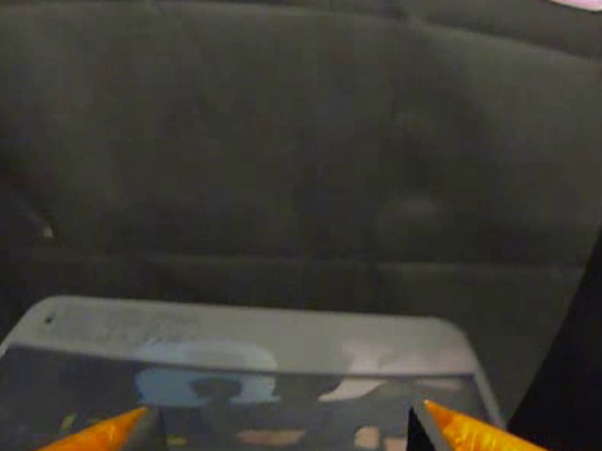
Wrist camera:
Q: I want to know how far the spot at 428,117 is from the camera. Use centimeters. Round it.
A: 63 cm.
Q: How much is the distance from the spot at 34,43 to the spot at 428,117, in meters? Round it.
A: 0.52 m.
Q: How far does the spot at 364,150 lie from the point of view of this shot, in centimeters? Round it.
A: 65 cm.
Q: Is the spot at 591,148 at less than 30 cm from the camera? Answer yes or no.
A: No.
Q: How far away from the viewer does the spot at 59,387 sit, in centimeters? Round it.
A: 31 cm.
